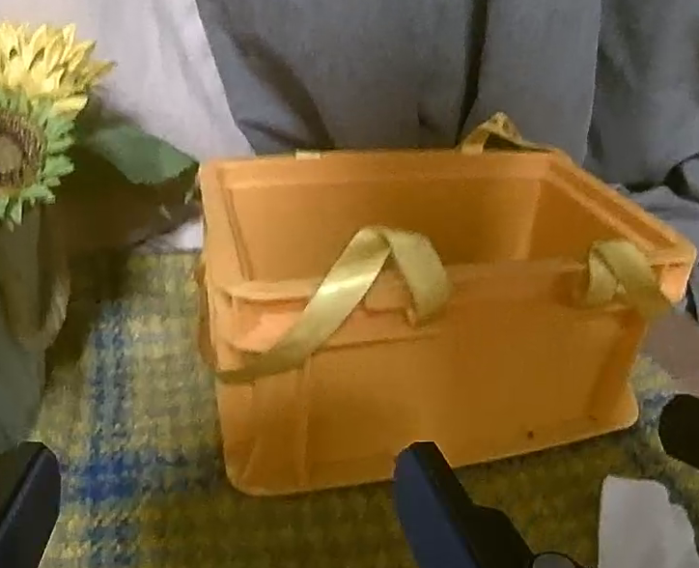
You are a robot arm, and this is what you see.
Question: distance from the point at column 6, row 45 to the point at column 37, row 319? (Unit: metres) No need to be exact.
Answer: about 0.17 metres

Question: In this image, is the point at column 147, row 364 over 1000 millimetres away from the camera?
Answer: no

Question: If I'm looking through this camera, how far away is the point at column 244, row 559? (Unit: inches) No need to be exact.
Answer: about 11 inches

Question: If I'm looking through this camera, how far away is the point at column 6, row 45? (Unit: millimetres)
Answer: about 284 millimetres

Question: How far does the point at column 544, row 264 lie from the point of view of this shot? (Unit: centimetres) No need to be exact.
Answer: about 29 centimetres

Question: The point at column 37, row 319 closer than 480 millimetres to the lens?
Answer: yes

